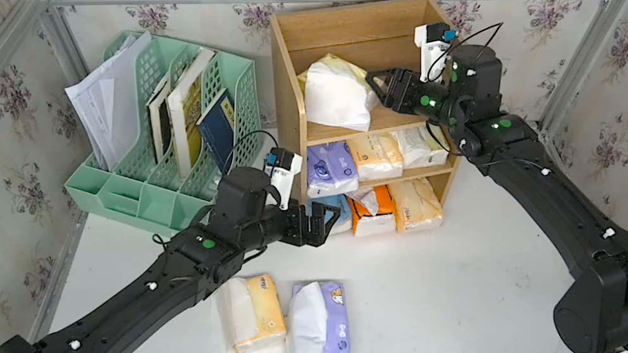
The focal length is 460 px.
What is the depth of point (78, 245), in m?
1.022
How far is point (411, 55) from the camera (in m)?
0.910
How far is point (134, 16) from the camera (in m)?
1.028
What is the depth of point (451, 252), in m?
1.035
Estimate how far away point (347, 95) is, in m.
0.775
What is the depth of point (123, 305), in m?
0.492
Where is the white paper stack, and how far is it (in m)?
(107, 102), 0.931 m
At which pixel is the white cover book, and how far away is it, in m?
(159, 107), 0.974 m
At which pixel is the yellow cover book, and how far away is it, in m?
(185, 101), 0.914 m
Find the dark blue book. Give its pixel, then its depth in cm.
(216, 127), 102.2 cm
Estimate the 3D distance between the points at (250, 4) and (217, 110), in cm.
24.5
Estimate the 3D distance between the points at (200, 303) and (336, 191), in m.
0.352
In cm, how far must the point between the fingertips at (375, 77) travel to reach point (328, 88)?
9.5
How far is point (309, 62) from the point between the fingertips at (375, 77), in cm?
11.9
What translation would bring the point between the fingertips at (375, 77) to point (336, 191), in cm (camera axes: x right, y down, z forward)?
-6.7, 20.1, 4.0
